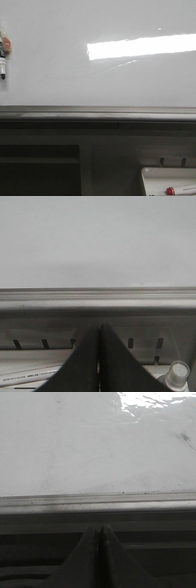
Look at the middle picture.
- Is the red-capped marker located at (24, 377) found on the right side of the jaws from the camera's view? Return a boolean.
- False
- I need to know whether the small white tray located at (19, 359) is less than 330mm from the hand's fingertips. Return a boolean.
- True
- Depth estimate for the red-capped marker located at (24, 377), please. Give it in mm. No need to be exact.
- 293mm
- Based on the hand-eye camera, up or down to aim at the red-capped marker located at (24, 377)?
- Down
